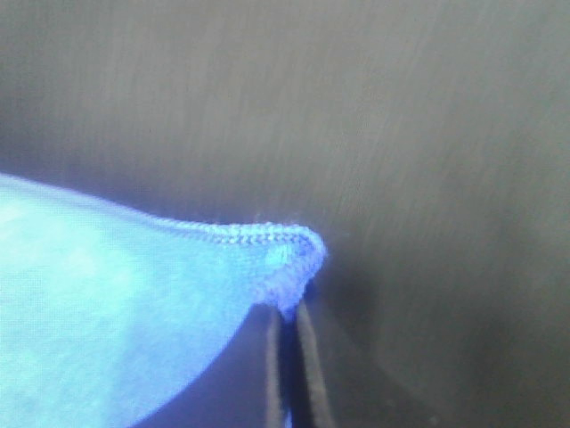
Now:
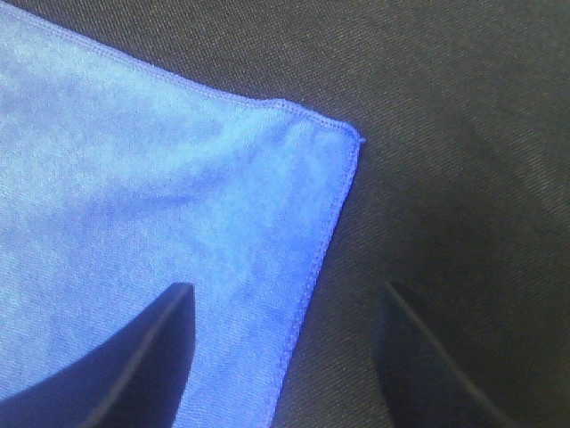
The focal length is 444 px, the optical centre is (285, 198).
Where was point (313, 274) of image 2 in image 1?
hidden
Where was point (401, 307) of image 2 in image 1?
on the gripper
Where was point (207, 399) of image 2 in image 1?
out of view
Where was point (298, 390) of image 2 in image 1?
out of view
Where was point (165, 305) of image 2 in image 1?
on the gripper
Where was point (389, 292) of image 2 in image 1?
on the gripper
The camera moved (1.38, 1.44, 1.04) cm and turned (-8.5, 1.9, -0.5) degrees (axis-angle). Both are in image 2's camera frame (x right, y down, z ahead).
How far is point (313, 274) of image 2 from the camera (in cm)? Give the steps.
Match in image 1: hidden, so can't triangulate
Estimated depth: about 21.6 cm
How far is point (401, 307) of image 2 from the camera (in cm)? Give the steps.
Match in image 1: it moves with the camera, so can't triangulate
Estimated depth: about 10.1 cm
